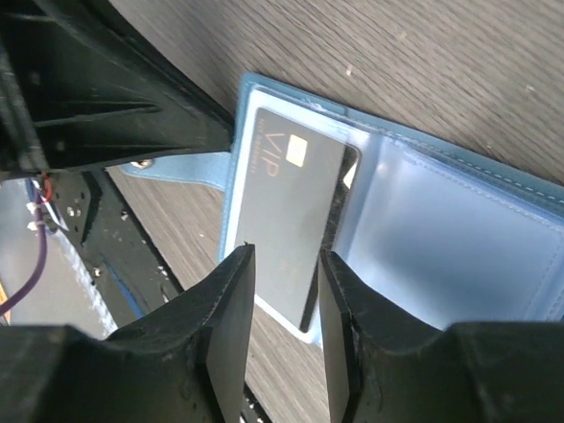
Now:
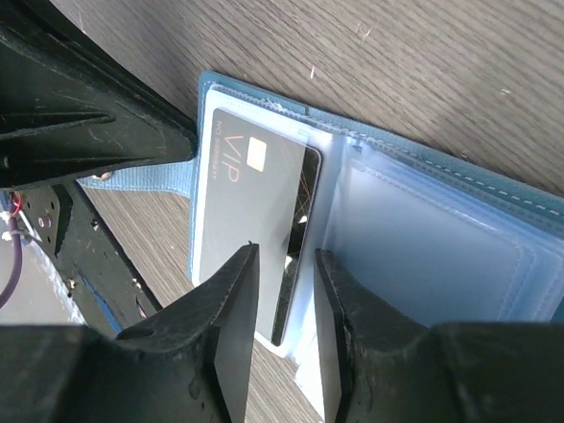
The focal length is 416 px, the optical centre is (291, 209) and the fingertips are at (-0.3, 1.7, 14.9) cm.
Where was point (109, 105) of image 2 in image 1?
[158, 96]
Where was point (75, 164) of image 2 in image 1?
[121, 150]
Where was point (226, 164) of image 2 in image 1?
[266, 159]
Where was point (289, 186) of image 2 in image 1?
[326, 180]
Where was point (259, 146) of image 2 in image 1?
[299, 143]
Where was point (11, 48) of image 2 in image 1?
[79, 41]
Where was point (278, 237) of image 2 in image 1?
[311, 228]
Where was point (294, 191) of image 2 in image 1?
[332, 185]
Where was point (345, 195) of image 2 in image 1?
[380, 188]
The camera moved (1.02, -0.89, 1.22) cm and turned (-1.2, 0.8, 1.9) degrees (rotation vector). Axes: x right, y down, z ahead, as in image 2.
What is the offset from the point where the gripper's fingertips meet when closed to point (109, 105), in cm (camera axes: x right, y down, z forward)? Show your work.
Match in image 1: (158, 96)
Lens distortion: small
With the camera's turn undone = (158, 96) rotated by (1.2, -0.8, -1.9) degrees = (147, 91)
Parallax in x = 147 − 109 = 38 px
Pixels from centre = 147 − 291 = -144 px
Depth = (focal length × move right − pixels from centre × move ahead) / parallax = (416 × 1.02 − (-144) × 1.22) / 38 = (424.32 − (-175.68)) / 38 = 600 / 38 = 15.8 cm
Right of the camera = (x − centre x) × depth / focal length = (109 − 291) × 15.8 / 416 = -6.9 cm
Down from the camera = (y − centre y) × depth / focal length = (105 − 209) × 15.8 / 416 = -4.0 cm
Offset = (right, down, depth) − fingertips = (-6.9, -4.0, 15.8) − (-0.3, 1.7, 14.9) = (-6.6, -5.7, 0.9) cm
Between the fingers? no
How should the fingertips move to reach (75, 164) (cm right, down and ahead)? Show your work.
Match in image 1: (121, 150)
Lens distortion: small
With the camera's turn undone = (121, 150) rotated by (1.2, -0.8, -1.9) degrees = (112, 147)
Parallax in x = 112 − 75 = 37 px
Pixels from centre = 112 − 291 = -179 px
Depth = (focal length × move right − pixels from centre × move ahead) / parallax = (416 × 1.02 − (-179) × 1.22) / 37 = (424.32 − (-218.38)) / 37 = 642.7 / 37 = 17.4 cm
Right of the camera = (x − centre x) × depth / focal length = (75 − 291) × 17.4 / 416 = -9.0 cm
Down from the camera = (y − centre y) × depth / focal length = (164 − 209) × 17.4 / 416 = -1.9 cm
Offset = (right, down, depth) − fingertips = (-9.0, -1.9, 17.4) − (-0.3, 1.7, 14.9) = (-8.7, -3.6, 2.5) cm
Between the fingers? no
